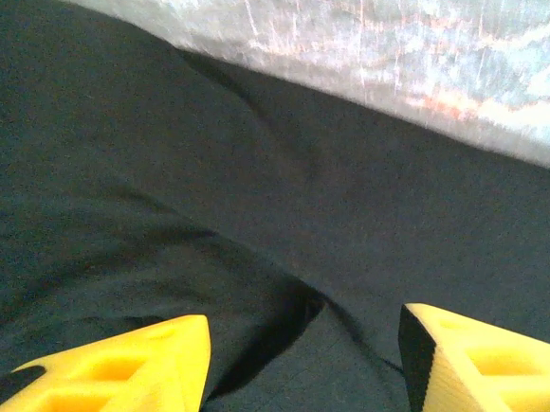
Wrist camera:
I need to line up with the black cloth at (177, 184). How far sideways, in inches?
I'd say 2.0 inches left.
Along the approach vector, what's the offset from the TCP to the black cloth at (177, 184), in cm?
Close to 6.8 centimeters.
